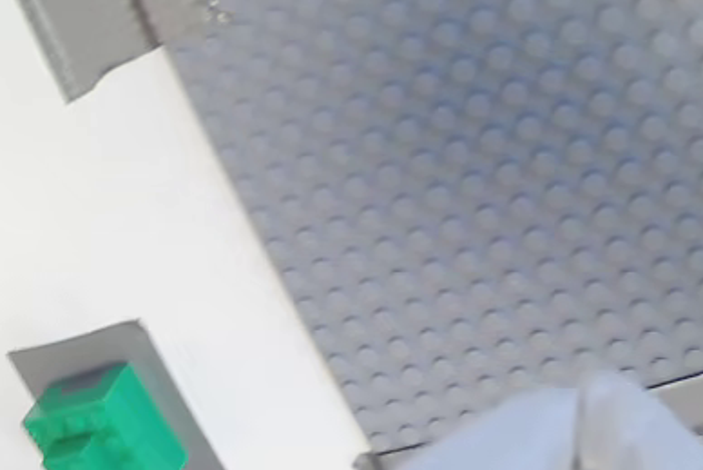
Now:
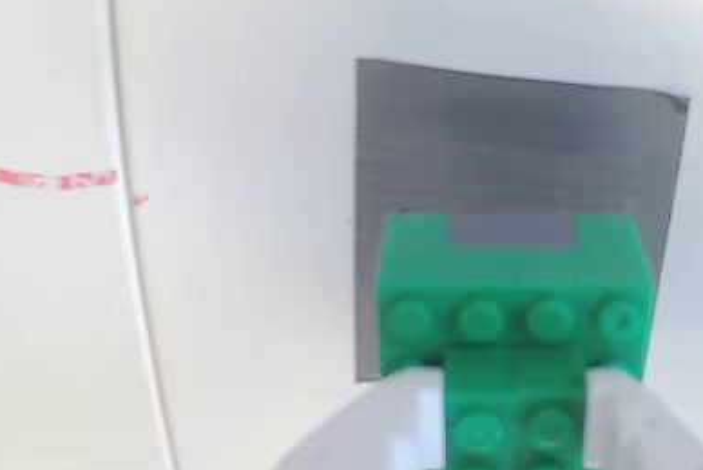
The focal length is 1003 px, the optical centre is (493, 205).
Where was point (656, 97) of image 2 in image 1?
[121, 327]
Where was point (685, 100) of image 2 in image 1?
[134, 323]
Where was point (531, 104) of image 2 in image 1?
[75, 352]
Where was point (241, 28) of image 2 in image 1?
out of view
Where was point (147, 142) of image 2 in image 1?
out of view
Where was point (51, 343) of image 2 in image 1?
out of view
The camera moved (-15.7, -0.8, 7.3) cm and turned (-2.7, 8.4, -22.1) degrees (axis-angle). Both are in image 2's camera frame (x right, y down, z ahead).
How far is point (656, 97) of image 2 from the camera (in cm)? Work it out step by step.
Match in image 1: (121, 327)
Lens distortion: too large to triangulate
Estimated depth ≈ 14.9 cm
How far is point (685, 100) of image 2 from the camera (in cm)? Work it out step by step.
Match in image 1: (134, 323)
Lens distortion: too large to triangulate
Estimated depth ≈ 14.9 cm
